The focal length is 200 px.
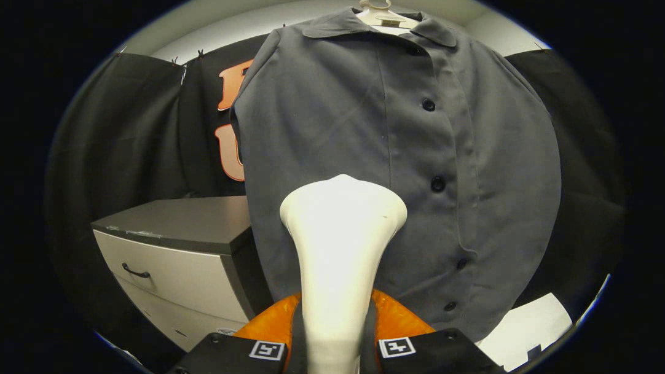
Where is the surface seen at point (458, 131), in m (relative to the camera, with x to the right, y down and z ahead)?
(0.137, -0.075, 0.182)

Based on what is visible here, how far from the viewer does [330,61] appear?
0.642 feet

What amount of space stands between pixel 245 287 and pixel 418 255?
0.218 m

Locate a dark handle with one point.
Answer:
(136, 271)

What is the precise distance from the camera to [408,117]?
7.38 inches

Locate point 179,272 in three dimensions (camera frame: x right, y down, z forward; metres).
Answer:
(-0.235, 0.140, 0.212)

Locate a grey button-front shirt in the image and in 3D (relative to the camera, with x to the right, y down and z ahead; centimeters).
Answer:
(402,163), at (7.0, -2.8, 19.3)

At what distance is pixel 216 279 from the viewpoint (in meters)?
0.204

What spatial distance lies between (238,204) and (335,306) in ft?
1.113

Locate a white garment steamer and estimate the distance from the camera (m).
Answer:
[338, 249], 0.111 m

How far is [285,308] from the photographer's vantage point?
0.312ft

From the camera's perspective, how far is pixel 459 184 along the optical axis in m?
0.184

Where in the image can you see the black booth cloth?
[120,139]

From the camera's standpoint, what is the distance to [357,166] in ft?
0.646

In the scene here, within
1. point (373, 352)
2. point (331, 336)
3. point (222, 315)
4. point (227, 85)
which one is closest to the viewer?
point (373, 352)

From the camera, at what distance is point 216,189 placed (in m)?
0.982

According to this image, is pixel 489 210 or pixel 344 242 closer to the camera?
pixel 344 242

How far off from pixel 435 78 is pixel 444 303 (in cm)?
32.2

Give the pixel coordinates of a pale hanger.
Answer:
(379, 13)

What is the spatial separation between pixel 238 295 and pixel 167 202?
0.474m

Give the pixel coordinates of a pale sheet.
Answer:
(528,332)

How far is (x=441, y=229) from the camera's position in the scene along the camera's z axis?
7.32 inches

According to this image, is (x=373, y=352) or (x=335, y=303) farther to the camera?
(x=335, y=303)
